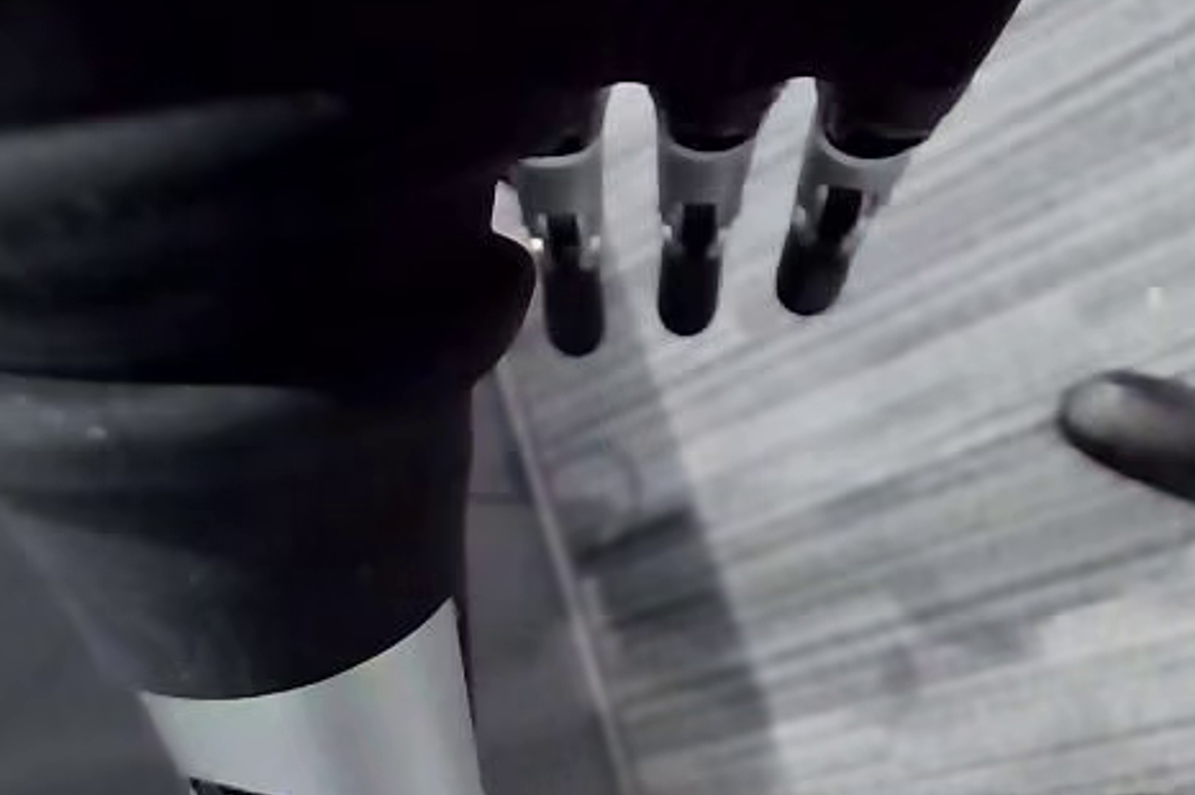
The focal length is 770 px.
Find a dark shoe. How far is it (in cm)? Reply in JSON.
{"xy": [1139, 424], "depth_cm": 49.8}
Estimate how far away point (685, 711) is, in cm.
65.2
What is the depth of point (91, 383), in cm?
4.8
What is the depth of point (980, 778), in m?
0.554
